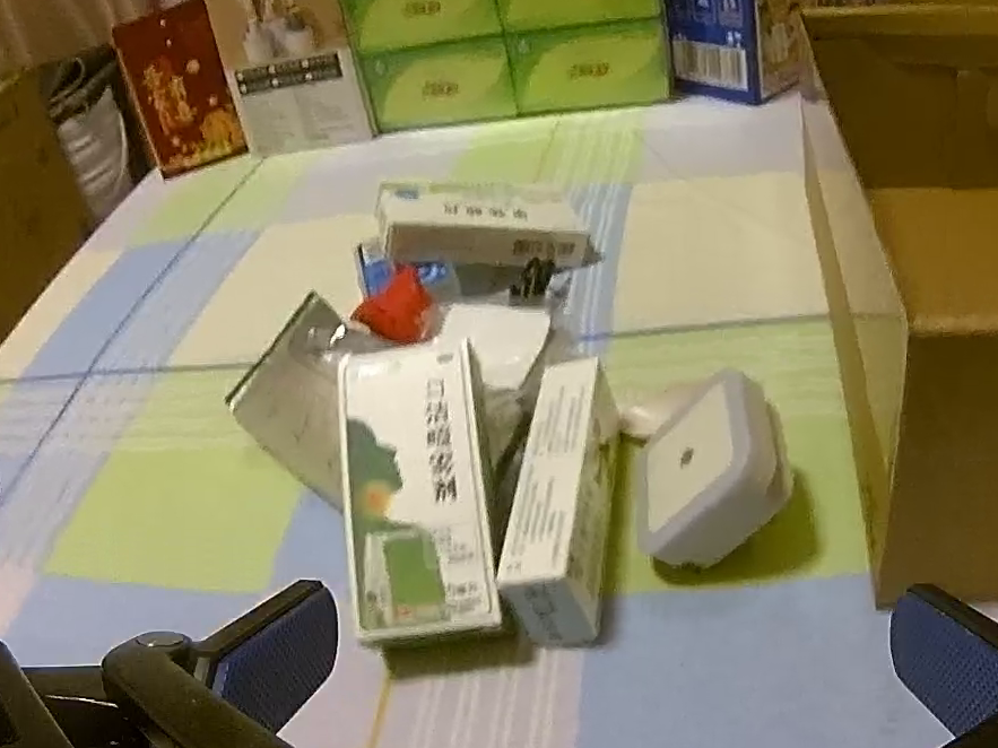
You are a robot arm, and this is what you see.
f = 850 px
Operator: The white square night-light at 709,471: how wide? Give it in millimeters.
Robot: approx. 74 mm
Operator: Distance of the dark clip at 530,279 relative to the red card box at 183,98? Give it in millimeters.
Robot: approx. 441 mm
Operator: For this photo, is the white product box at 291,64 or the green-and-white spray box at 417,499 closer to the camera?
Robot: the green-and-white spray box
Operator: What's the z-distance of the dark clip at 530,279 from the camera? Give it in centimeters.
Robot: approx. 48.1 cm
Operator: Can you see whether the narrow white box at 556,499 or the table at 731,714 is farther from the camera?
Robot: the narrow white box
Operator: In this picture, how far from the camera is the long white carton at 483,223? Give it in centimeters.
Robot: approx. 47.8 cm
